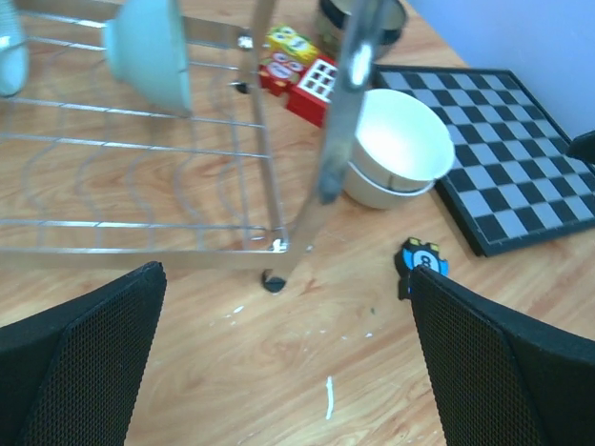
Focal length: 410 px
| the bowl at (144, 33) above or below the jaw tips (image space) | Above |
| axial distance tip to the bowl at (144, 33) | 0.24 meters |
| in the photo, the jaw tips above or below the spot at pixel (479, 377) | Above |
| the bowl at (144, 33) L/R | Left |
